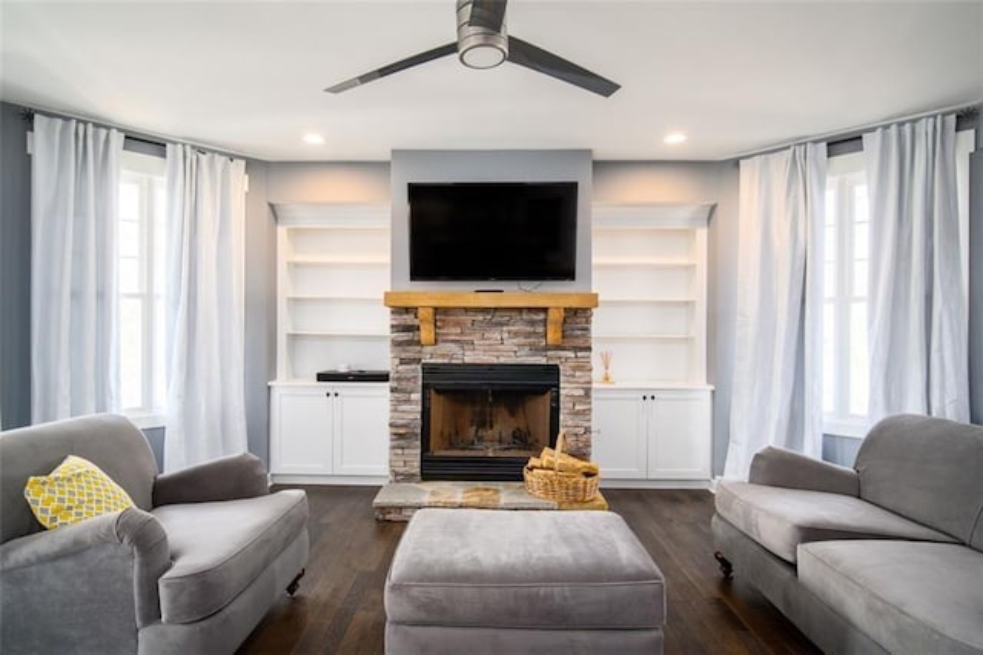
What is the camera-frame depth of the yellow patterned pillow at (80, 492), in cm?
187.4
